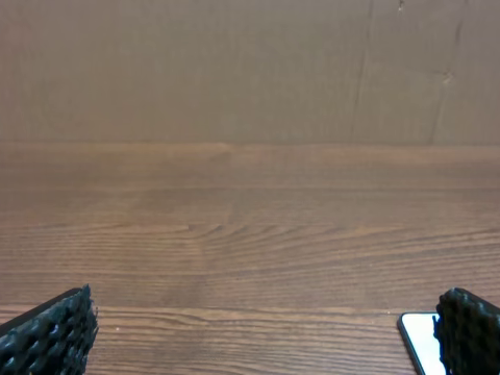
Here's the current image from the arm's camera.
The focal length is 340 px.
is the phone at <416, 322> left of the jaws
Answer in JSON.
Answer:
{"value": false}
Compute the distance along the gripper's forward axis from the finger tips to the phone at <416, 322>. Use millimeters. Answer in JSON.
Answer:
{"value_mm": 131}
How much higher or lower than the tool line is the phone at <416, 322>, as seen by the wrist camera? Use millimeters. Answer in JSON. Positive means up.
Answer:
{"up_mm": -150}
